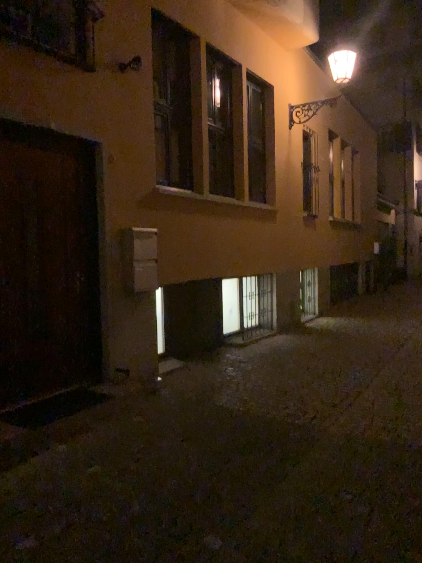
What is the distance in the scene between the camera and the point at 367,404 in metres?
4.66

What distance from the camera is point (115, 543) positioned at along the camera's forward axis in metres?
2.56

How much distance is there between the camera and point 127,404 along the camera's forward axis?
4.52 m

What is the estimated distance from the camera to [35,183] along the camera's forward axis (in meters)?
4.34

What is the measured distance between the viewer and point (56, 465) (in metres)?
3.32

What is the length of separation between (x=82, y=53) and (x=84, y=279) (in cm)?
210

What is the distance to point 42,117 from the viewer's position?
424cm

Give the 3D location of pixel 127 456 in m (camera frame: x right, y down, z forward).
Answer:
(-0.58, 1.21, 3.52)

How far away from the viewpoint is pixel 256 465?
3477 mm

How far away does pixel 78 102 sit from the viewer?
4577 millimetres

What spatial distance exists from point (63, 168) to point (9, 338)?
5.24 ft

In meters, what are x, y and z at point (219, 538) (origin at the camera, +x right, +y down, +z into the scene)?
(0.04, 1.33, 2.64)

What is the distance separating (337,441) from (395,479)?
26.3 inches

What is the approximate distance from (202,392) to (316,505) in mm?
2105

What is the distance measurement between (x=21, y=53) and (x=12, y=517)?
338cm

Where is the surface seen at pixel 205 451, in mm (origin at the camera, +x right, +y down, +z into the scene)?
(-42, 1229, 3665)

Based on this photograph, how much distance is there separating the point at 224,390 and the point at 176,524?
2.26 meters

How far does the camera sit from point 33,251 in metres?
4.35
